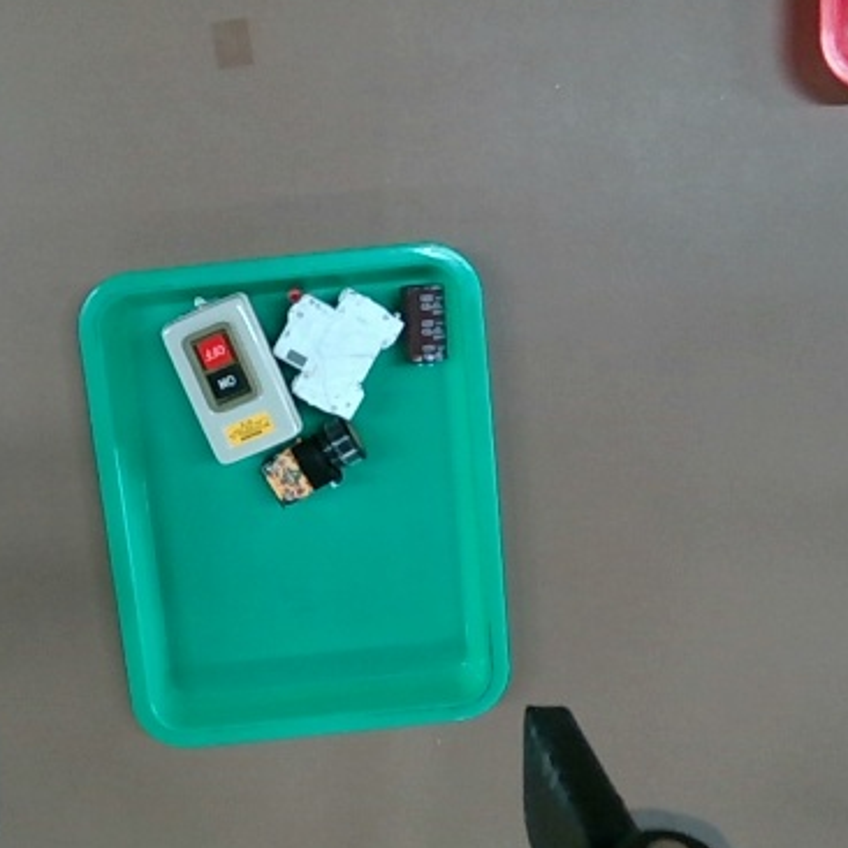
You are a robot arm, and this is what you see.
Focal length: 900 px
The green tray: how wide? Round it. roughly 27 centimeters
